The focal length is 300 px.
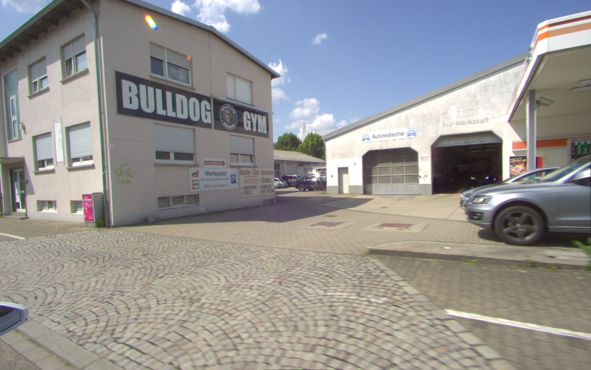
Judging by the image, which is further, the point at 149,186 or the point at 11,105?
the point at 11,105

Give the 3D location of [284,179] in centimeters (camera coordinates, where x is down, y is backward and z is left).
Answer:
(-177, -5131, 188)

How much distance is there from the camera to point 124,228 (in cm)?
966

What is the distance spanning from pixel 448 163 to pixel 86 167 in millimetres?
32904

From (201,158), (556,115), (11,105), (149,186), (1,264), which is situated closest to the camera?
(1,264)

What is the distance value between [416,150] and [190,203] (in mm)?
15238

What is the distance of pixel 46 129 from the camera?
1270 centimetres

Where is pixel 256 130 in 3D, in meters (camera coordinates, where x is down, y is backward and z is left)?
(-3.17, -16.70, 2.17)

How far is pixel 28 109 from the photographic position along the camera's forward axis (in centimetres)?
1362

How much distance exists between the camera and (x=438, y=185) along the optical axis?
22304 millimetres

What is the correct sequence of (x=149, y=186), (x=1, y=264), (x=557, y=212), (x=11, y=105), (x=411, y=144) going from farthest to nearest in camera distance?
(x=411, y=144), (x=11, y=105), (x=149, y=186), (x=1, y=264), (x=557, y=212)

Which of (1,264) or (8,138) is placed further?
(8,138)

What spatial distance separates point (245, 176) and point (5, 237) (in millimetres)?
9359

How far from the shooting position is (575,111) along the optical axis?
622 inches

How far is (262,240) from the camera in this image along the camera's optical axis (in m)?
7.32

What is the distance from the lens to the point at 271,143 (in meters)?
17.9

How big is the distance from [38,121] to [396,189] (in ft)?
68.1

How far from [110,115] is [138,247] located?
556cm

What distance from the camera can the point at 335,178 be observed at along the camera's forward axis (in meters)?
24.0

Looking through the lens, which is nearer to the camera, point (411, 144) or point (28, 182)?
point (28, 182)

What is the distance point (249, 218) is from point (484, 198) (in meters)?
7.81

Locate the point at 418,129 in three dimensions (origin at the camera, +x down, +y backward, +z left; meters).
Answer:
(-3.98, -20.55, -8.30)

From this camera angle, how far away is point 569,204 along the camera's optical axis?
5.22 meters
